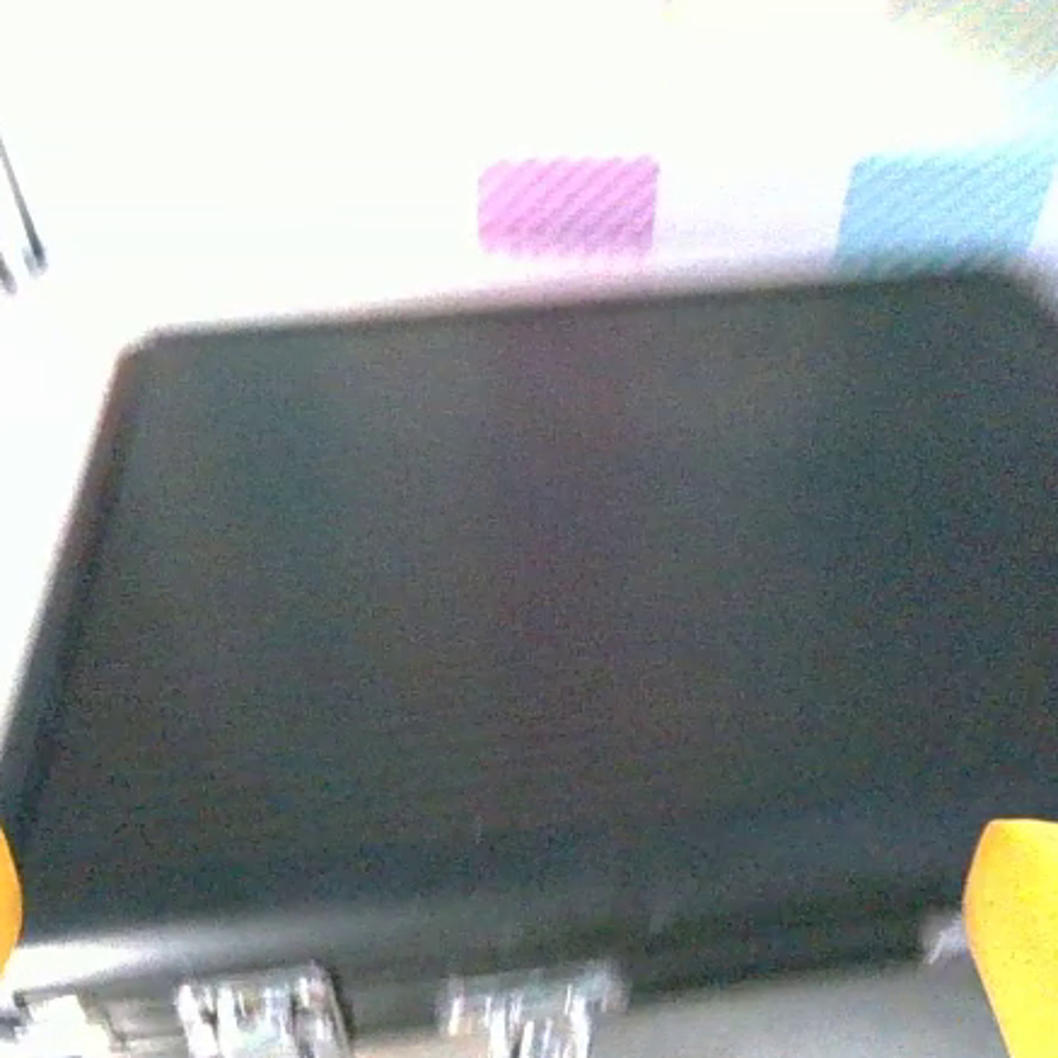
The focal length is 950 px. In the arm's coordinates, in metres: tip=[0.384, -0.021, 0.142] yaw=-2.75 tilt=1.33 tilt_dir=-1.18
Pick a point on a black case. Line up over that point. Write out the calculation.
Black case: at (634, 634)
Where the gripper would land: below the picture
Error right in the picture ≈ 0.030 m
Error up in the picture ≈ 0.087 m
Picture right, in the arm's axes = (cos(yaw), sin(yaw)) = (cos(-2.75), sin(-2.75)) = (-0.924, -0.382)
Picture up, in the arm's axes = (-sin(yaw), cos(yaw)) = (0.382, -0.924)
Move = error right × picture right + error up × picture up = 0.030 × (-0.924, -0.382) + 0.087 × (0.382, -0.924) = (0.006, -0.092) m
New position = tip + move = (0.384, -0.021) + (0.006, -0.092) = (0.390, -0.113) m
Length of the move = √(0.006² + (-0.092)²) = 0.092 m
Lined up to begin with (within 0.02 m)? 0.092 ≥ 0.02, so no
